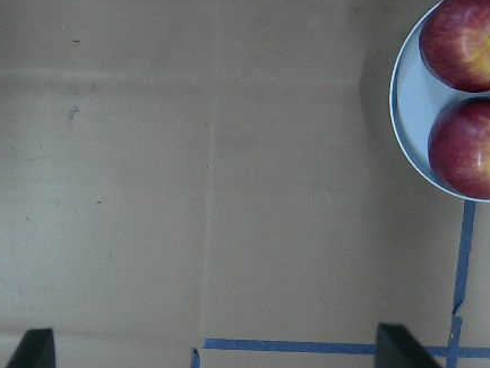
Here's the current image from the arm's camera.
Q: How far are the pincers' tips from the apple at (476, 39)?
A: 330 millimeters away.
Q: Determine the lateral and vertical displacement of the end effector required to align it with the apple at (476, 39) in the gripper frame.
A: It's 206 millimeters right and 112 millimeters up in the gripper's frame.
